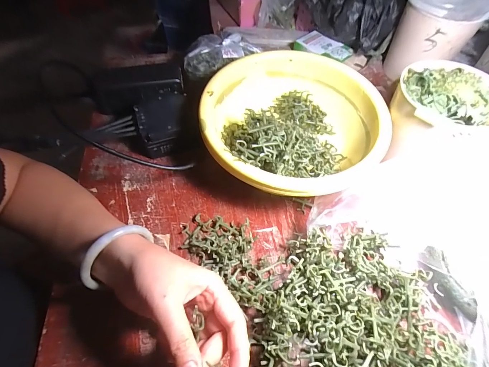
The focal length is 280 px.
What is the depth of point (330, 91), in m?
0.325
